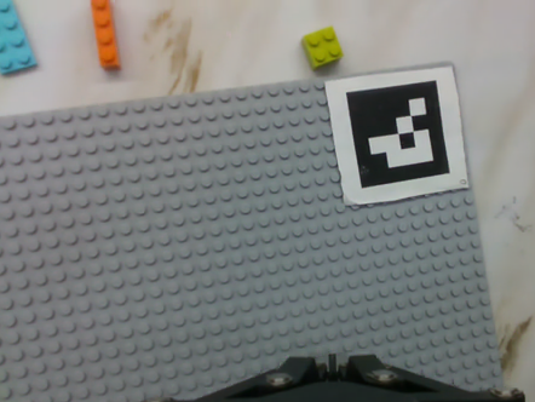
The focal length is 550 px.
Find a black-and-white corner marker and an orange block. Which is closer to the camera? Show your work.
Black-and-white corner marker: at (395, 114), depth ≈ 28.8 cm
Orange block: at (104, 23), depth ≈ 24.8 cm
Comparison: 24.8 < 28.8
Closer: orange block
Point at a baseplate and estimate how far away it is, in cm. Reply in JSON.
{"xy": [170, 260], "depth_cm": 26.5}
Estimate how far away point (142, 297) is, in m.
0.26
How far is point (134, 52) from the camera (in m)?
0.26
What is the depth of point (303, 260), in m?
0.28
